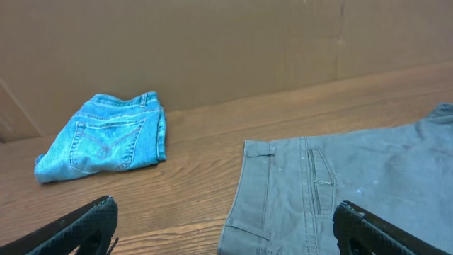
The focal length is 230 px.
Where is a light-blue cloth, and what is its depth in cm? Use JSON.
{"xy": [110, 138], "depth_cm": 45.2}
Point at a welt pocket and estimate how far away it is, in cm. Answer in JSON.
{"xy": [321, 177], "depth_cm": 33.4}
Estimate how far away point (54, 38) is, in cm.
49.1
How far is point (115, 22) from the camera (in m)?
0.490
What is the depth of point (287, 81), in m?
0.622
